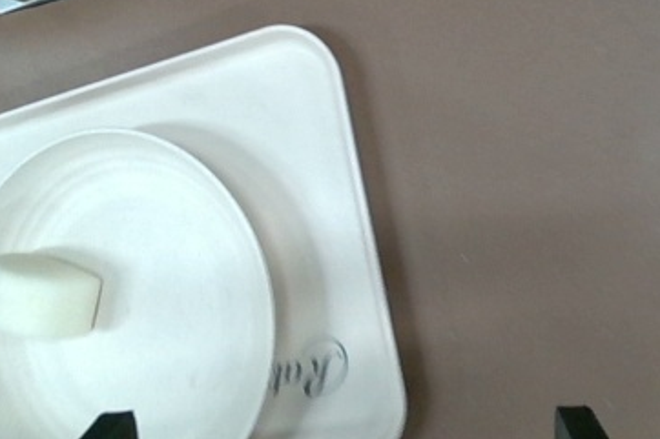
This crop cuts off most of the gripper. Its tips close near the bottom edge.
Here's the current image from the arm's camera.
<question>Distance from the end of the fingers to the plate located at 117,203, please. Answer in cm. Leave out the unit.</question>
<answer>26.8</answer>
